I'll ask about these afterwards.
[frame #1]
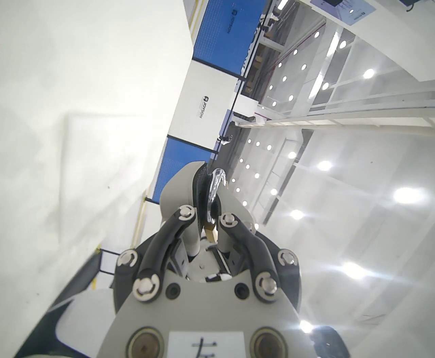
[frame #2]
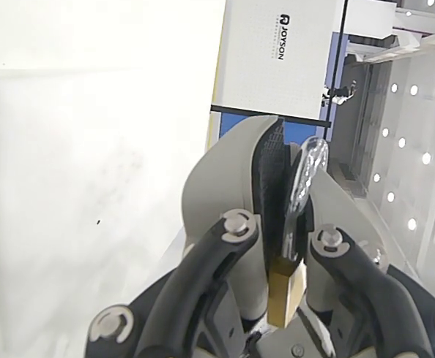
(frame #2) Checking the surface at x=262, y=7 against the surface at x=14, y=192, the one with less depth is the surface at x=14, y=192.
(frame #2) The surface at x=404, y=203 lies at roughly 9.1 metres from the camera.
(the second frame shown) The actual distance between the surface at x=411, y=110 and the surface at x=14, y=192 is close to 11.0 metres.
